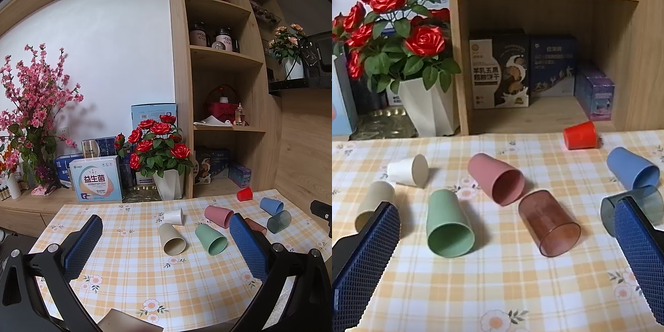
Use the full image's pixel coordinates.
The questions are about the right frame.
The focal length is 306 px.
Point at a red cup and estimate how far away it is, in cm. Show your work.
Pixel: (579, 135)
Edge pixels: (564, 140), (597, 134)
Apparent span = sqrt((597 - 564)**2 + (140 - 134)**2) = 34 px
Actual span ~ 7.6 cm
Depth = focal length * actual span / apparent span = 306 * 7.6 / 34 = 68.4 cm
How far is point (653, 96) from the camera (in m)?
0.721
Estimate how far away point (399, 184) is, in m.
0.593
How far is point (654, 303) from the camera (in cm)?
7.3
